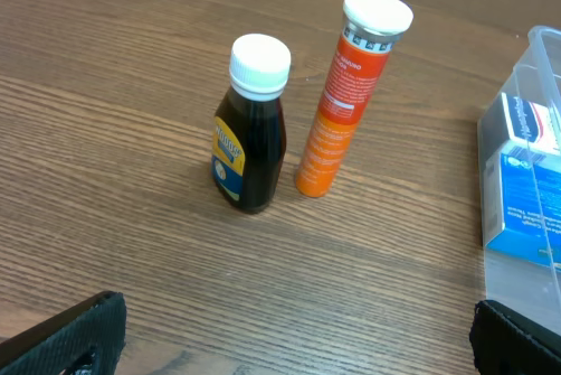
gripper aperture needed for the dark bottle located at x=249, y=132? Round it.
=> Just about 4 centimetres.
